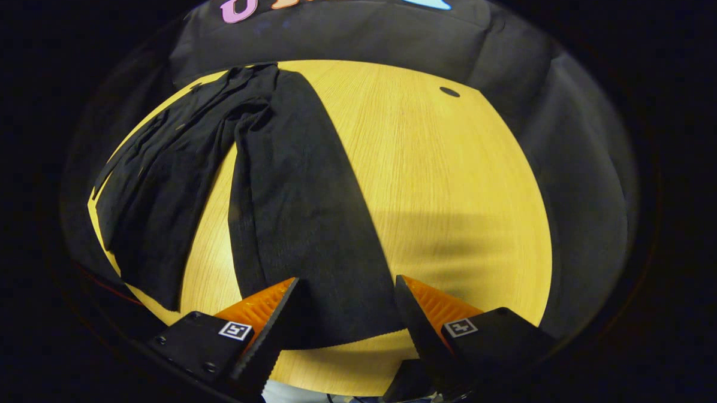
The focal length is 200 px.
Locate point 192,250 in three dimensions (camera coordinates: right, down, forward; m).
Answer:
(-0.170, 0.054, 0.143)

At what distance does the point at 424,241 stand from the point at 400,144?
0.435 feet

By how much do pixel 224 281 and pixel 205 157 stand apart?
7.38 inches

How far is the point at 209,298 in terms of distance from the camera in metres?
0.121

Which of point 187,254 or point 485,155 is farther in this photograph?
point 485,155

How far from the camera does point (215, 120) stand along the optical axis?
0.795 feet

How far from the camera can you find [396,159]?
21.5cm

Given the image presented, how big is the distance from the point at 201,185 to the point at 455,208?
28.9cm

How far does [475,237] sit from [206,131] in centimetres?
40.1

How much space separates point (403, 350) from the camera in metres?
0.115

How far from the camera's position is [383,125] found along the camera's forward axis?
247 millimetres

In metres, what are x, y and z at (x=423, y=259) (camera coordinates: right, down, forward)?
(0.058, 0.057, 0.161)

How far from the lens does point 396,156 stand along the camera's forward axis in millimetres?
218

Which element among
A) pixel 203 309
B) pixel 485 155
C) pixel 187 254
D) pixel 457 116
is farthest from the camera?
pixel 457 116

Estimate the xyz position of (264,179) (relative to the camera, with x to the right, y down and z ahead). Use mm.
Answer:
(-97, -28, 188)

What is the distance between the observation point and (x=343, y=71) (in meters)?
0.359

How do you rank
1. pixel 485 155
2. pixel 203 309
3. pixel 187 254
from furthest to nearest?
pixel 485 155 → pixel 187 254 → pixel 203 309

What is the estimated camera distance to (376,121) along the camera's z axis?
0.251m

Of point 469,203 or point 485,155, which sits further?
point 485,155

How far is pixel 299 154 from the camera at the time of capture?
0.206m

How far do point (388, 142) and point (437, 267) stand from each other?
166 mm

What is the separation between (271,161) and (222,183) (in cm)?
6.6

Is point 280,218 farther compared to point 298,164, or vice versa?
point 298,164
